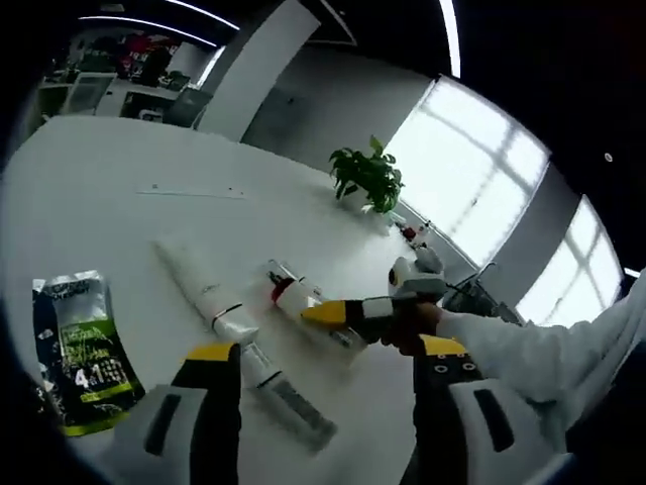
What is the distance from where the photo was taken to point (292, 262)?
38.1cm

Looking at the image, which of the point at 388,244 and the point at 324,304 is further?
the point at 388,244

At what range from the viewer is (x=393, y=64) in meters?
2.082

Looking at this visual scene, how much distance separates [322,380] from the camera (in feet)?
0.693

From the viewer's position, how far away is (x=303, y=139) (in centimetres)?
278.1

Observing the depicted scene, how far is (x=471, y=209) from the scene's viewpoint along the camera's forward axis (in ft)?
6.366

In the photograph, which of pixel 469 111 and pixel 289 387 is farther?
pixel 469 111

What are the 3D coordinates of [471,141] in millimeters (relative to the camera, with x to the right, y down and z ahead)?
(1674, -1164, 1849)

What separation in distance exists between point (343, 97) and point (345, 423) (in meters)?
3.183

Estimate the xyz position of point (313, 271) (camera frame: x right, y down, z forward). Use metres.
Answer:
(-0.026, 0.054, 0.398)

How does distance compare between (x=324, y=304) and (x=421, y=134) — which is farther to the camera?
(x=421, y=134)

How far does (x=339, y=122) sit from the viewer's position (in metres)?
2.516

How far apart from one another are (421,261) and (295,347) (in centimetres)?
19.4

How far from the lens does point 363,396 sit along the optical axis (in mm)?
216

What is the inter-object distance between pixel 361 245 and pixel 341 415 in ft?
1.811

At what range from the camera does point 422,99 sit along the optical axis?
2.017 m

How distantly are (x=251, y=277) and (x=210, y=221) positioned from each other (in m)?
0.132

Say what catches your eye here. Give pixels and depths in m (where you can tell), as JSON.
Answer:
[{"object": "white round table", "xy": [101, 191]}, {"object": "white bottle", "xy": [293, 296], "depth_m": 0.245}]
